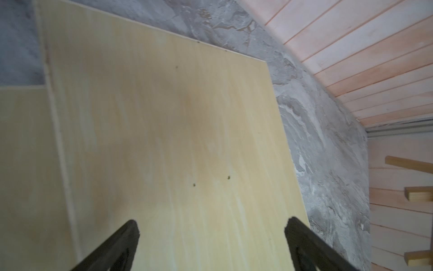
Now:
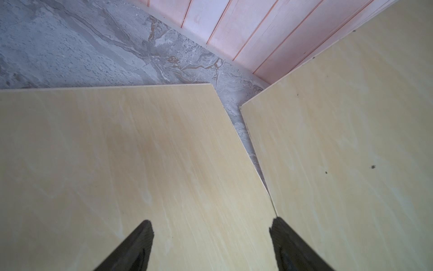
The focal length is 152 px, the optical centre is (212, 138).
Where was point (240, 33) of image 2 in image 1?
out of view
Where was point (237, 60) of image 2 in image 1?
[270, 25]
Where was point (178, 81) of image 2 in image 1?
[209, 42]
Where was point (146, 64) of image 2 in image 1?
[176, 15]
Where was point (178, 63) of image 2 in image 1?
[210, 19]
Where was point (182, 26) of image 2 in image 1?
out of view
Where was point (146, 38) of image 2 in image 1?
out of view
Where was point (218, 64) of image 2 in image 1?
[252, 27]
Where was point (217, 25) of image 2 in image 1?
out of view
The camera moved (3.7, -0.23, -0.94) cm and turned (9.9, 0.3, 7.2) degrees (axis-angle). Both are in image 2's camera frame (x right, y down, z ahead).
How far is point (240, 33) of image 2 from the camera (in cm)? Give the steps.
Match in image 1: out of view, so can't triangulate
Estimated depth ~ 32.3 cm
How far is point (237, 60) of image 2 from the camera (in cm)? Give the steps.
Match in image 1: (270, 25)
Lens distortion: small, but non-square pixels can throw off triangulation
Estimated depth ~ 37.8 cm
